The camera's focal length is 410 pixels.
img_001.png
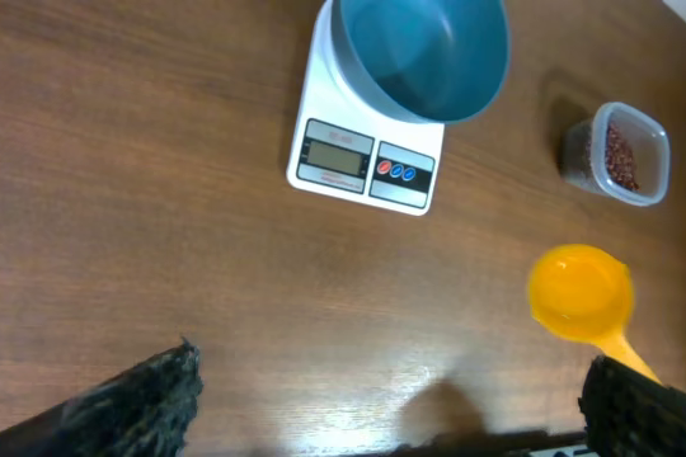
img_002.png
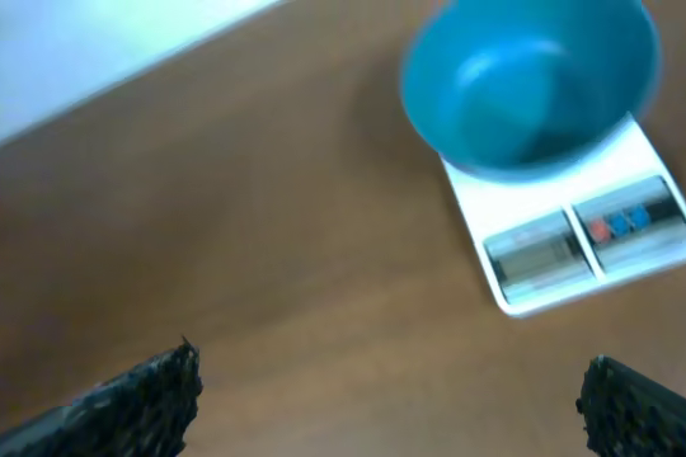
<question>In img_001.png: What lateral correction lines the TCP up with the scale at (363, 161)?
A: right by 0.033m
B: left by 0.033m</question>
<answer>B</answer>
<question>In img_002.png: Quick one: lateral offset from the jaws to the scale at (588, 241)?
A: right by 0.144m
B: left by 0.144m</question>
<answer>A</answer>
